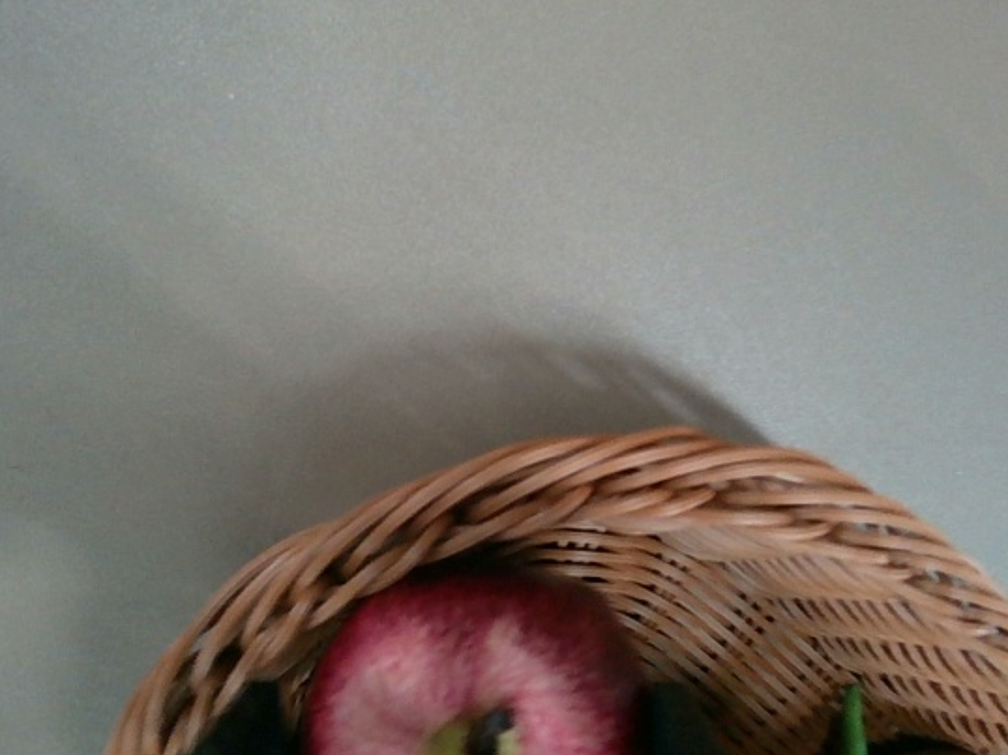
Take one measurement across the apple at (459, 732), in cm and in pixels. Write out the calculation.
Real size ≈ 6.5 cm
Opposite edges: (304, 732), (641, 732)
Size in pixels = 641 - 304 = 337 px
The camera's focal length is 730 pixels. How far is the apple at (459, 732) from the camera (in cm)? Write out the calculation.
Distance from the camera = focal length * real size / size in pixels = 730 * 6.5 / 337 = 14.1 cm
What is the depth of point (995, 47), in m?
0.194
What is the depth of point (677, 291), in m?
0.200
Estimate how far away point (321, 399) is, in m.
0.194
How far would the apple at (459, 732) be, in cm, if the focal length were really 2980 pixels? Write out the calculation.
Distance from the camera = focal length * real size / size in pixels = 2980 * 6.5 / 337 = 57.5 cm
